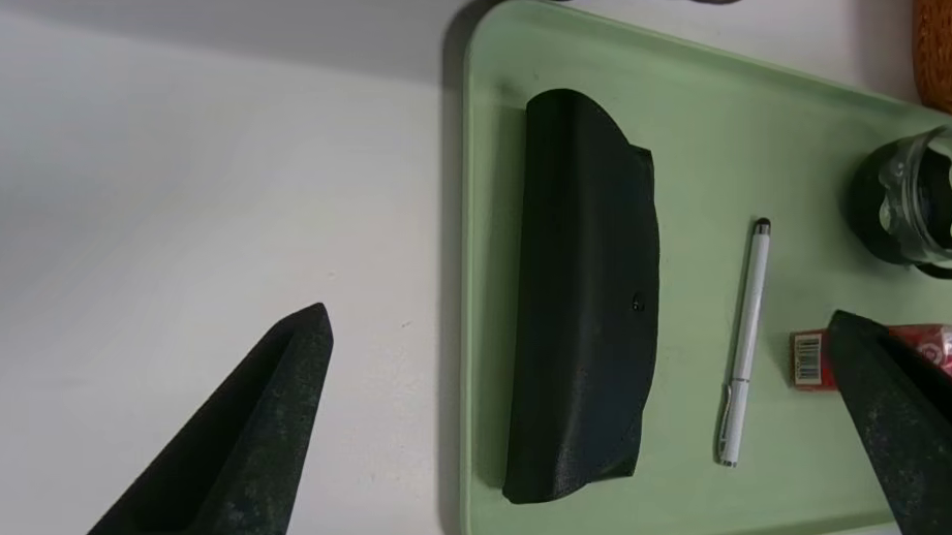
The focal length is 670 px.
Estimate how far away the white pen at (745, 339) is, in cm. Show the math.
Physical size ≈ 13.8 cm
Edges: (726, 465), (764, 218)
Size in the image = √((764 - 726)² + (465 - 218)²) = 250 px
Distance = focal length · physical size / size in the image = 670 · 13.8 / 250 = 37.0 cm
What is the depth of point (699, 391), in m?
0.355
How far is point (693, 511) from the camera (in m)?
0.352
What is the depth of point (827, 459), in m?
0.398
